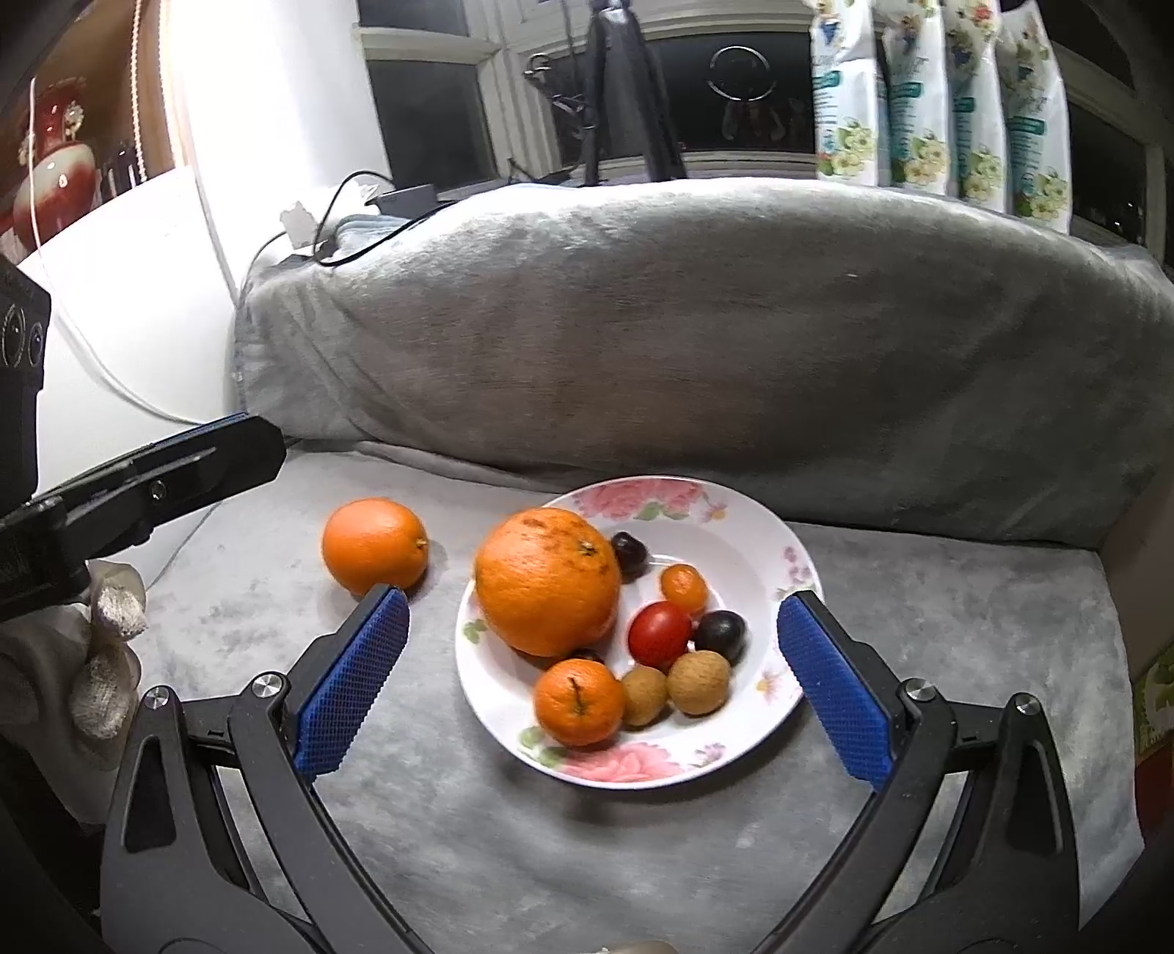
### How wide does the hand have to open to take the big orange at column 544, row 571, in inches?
roughly 2.6 in

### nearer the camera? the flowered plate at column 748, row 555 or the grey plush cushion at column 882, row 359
That's the grey plush cushion.

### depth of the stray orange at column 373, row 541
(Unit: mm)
It's roughly 242 mm from the lens.

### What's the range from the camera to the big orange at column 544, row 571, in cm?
That's 18.8 cm.

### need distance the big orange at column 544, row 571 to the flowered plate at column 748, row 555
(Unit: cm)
Roughly 11.0 cm.

